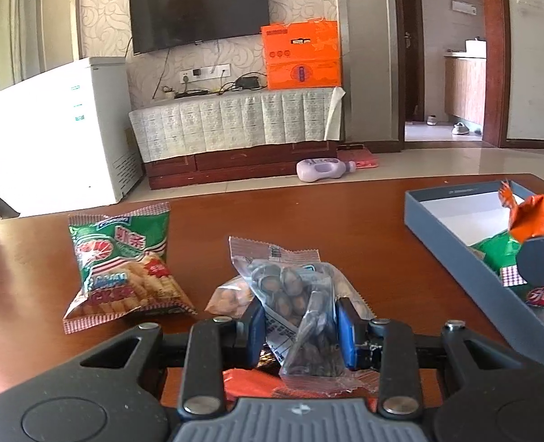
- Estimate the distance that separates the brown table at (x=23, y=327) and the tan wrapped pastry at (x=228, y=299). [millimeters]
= 236
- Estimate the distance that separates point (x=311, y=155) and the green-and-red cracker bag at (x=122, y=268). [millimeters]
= 1789
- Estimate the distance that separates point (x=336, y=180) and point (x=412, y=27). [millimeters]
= 2499
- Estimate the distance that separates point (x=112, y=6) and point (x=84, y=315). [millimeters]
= 2504
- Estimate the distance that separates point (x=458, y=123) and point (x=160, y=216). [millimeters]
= 3308
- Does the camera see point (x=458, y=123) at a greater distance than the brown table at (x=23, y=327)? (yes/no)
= Yes.
